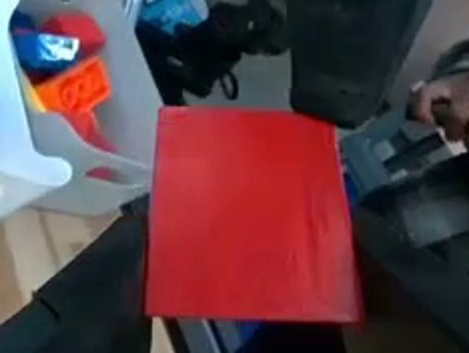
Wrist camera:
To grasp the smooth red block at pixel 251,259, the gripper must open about 0.030 m.
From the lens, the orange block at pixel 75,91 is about 0.493 m away.
